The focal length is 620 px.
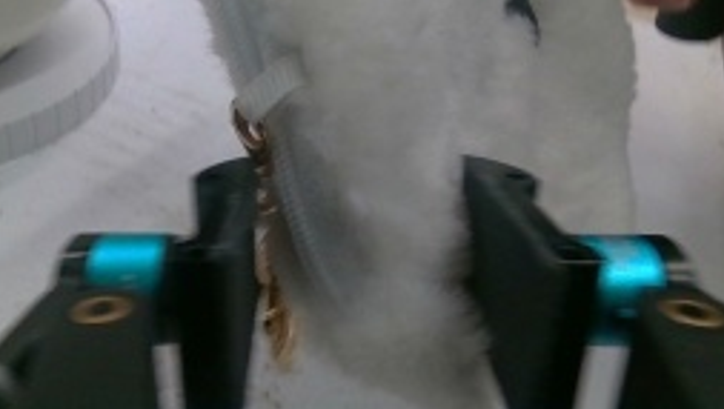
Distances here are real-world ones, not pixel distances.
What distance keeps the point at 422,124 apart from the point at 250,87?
0.111 feet

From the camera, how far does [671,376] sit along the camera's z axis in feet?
0.21

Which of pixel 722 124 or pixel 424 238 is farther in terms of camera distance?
pixel 722 124

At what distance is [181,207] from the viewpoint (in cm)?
21.4

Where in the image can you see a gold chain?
[281,327]

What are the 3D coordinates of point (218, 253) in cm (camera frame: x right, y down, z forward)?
(-1.9, 0.7, 8.2)

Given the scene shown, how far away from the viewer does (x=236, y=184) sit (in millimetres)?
97

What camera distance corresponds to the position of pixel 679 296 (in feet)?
0.26

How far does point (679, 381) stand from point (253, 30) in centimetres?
8.8

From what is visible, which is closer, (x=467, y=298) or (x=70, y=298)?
(x=70, y=298)

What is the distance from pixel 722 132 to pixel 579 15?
0.28 m

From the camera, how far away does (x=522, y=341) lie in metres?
0.09

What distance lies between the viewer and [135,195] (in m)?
0.21

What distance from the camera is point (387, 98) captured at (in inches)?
4.65

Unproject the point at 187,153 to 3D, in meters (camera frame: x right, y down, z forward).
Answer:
(-0.069, -0.020, 0.239)

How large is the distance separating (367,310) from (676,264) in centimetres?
5.8

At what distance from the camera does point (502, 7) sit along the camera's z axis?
5.76 inches

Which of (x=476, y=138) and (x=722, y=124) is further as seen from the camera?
(x=722, y=124)
